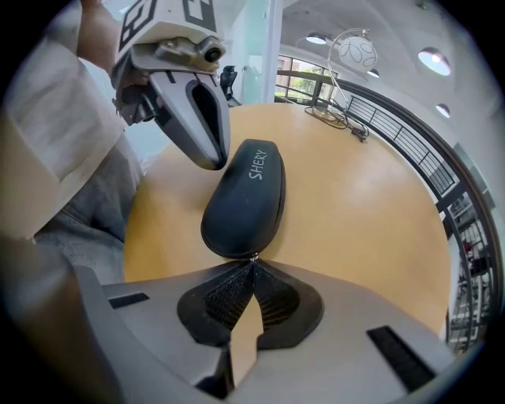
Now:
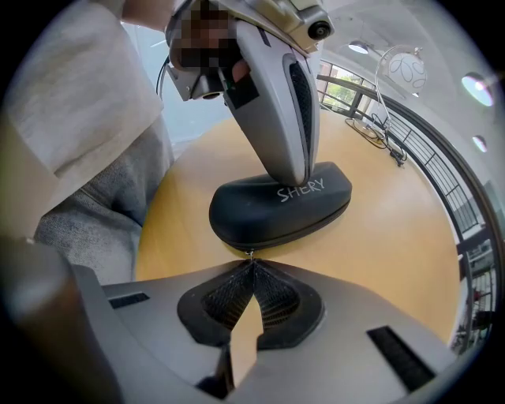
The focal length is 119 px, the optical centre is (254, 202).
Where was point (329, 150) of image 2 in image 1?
[292, 141]
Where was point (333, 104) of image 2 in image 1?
[298, 97]
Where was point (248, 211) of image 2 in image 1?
moved
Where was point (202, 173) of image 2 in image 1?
[173, 180]
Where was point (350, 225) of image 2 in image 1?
[317, 202]
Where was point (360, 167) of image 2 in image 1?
[322, 150]
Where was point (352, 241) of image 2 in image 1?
[320, 216]
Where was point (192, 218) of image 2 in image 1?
[169, 222]
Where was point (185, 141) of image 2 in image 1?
[157, 154]
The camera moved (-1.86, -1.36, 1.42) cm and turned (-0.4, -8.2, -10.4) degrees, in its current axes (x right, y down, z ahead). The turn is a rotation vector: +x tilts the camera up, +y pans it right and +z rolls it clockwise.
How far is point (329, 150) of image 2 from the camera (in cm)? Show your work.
Same point in image 1: (292, 141)
Lens distortion: too large to triangulate
Estimated depth ≈ 23.8 cm
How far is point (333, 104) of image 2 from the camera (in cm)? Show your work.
Same point in image 1: (298, 97)
Lens distortion: too large to triangulate
Estimated depth ≈ 271.2 cm
